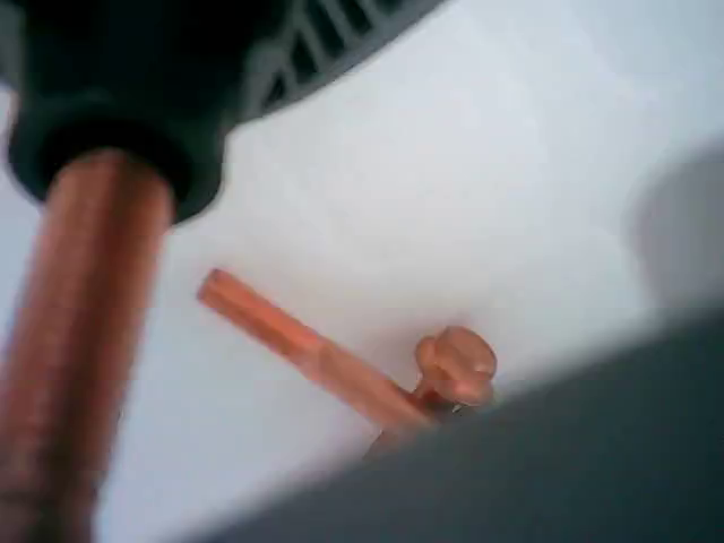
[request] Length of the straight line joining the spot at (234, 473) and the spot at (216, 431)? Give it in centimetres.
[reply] 1.9 centimetres
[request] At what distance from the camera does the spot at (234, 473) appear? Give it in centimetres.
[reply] 19.6 centimetres
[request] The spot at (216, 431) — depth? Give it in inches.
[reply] 8.1 inches
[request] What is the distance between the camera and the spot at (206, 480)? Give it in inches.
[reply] 7.7 inches
